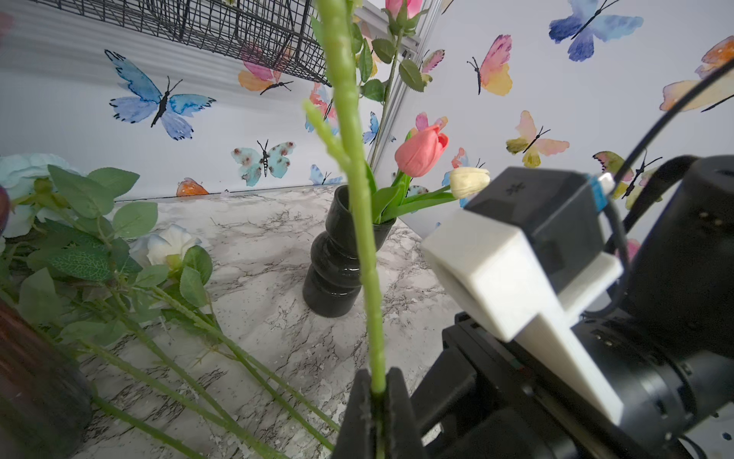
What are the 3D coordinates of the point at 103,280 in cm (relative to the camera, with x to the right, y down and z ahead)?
(-24.6, 4.0, 23.6)

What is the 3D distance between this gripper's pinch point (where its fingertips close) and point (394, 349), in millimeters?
352

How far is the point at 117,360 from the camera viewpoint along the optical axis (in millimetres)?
265

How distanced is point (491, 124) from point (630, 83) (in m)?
0.25

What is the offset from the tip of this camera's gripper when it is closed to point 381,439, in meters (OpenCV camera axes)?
(0.003, 0.000, -0.027)

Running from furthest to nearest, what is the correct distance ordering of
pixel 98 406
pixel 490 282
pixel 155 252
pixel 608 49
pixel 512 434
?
1. pixel 608 49
2. pixel 155 252
3. pixel 98 406
4. pixel 512 434
5. pixel 490 282

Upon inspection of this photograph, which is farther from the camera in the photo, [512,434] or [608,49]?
[608,49]

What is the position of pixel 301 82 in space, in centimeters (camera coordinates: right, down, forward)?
(-15.1, -30.8, 56.0)

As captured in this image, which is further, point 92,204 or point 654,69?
point 654,69

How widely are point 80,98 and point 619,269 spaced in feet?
1.90

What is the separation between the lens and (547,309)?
7.6cm

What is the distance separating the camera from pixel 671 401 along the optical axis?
0.10 m

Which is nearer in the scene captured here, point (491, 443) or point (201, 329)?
point (491, 443)

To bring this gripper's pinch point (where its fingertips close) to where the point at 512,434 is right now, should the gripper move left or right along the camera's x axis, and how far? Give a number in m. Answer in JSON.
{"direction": "right", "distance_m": 0.050}

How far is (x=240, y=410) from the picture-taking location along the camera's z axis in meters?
0.28

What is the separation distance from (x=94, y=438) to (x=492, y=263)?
35.5cm

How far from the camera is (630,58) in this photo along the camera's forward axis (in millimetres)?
479

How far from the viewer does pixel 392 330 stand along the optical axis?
1.476 ft

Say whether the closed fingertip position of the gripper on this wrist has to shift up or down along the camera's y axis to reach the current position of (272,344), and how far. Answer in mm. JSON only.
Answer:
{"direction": "down", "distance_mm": 89}

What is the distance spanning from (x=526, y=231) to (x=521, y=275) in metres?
0.01

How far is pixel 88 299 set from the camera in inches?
9.68

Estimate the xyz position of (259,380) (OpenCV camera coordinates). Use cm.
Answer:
(-13.3, 16.4, 30.6)

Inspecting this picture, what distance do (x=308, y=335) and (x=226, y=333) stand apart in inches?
4.25

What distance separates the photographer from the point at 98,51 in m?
0.34

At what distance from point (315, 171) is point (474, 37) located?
0.51 m

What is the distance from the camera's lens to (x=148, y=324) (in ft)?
1.00

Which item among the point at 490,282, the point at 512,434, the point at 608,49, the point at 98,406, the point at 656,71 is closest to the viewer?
the point at 490,282
